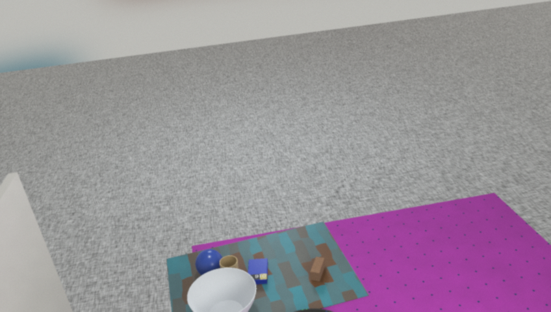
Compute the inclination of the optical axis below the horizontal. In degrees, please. 28 deg
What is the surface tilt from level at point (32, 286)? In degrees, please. 90 deg
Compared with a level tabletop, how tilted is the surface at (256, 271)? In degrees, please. 0 deg
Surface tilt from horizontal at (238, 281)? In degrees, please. 64 deg
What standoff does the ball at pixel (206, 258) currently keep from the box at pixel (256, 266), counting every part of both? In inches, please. 2.4 in
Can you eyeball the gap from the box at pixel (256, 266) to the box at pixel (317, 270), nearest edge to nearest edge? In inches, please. 4.0 in
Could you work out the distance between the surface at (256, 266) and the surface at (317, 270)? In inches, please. 5.8 in
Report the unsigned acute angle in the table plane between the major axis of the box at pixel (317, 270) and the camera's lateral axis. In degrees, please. 72 deg
